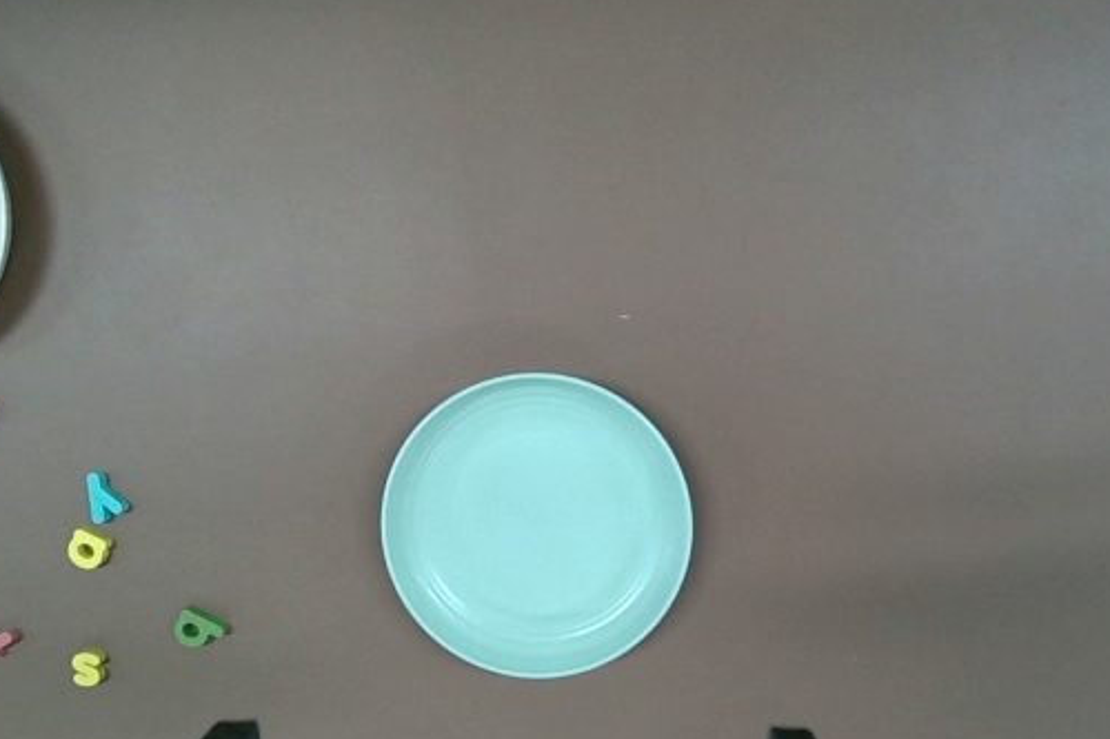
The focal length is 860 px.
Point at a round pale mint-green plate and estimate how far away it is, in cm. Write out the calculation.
Location: (536, 509)
Endpoints: (382, 525), (691, 525)
Size in pixels = 691 − 382 = 309 px
Real size ≈ 19.8 cm
Depth = focal length × real size / size in pixels = 860 × 19.8 / 309 = 55.1 cm
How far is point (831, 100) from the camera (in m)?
0.529
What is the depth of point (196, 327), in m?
0.567
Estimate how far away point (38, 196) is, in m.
0.560
